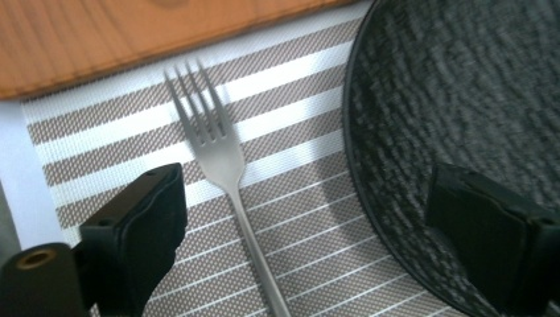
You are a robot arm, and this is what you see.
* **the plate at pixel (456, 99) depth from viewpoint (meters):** 0.16
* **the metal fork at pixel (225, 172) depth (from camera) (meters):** 0.15
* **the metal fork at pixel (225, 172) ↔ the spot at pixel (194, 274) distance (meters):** 0.05
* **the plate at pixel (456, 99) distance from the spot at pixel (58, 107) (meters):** 0.21
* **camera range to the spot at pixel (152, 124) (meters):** 0.15
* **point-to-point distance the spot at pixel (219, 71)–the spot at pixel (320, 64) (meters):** 0.06
